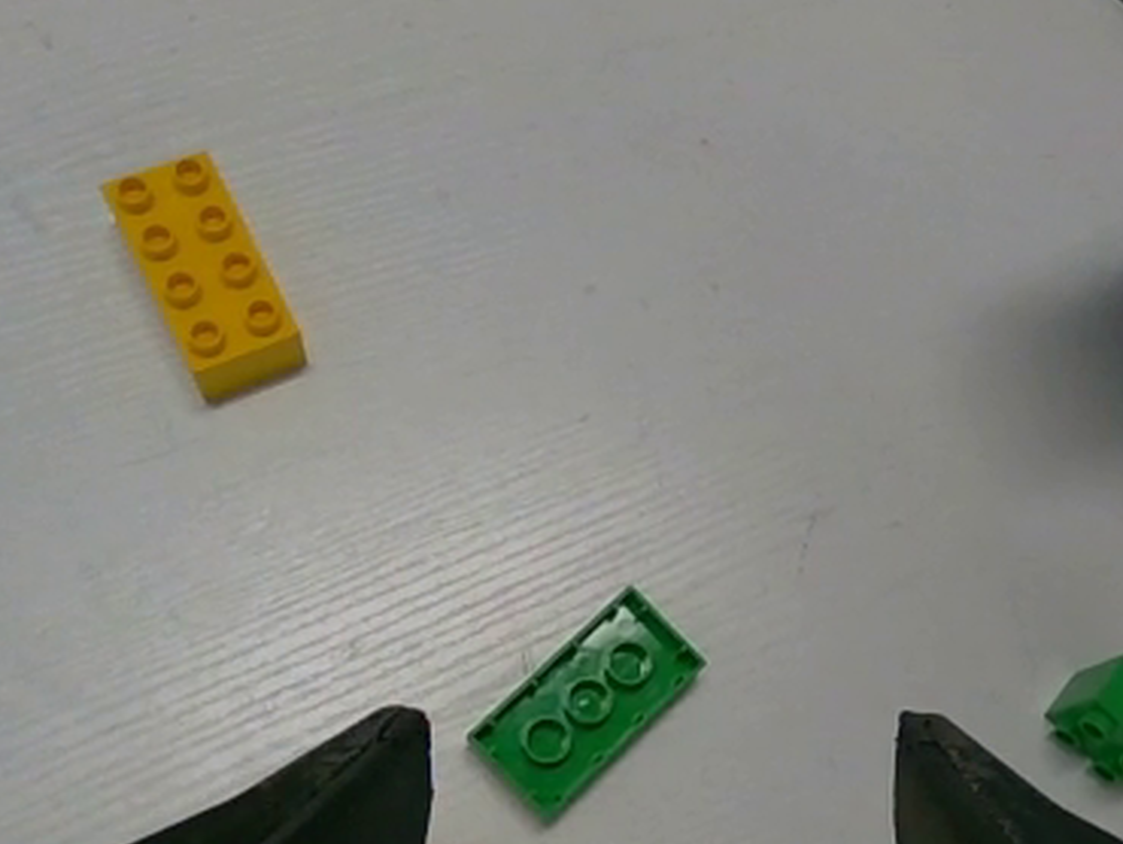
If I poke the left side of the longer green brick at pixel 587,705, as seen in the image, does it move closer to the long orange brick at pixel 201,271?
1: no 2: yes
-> 1: no
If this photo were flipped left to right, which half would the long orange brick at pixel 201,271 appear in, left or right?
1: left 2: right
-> 2: right
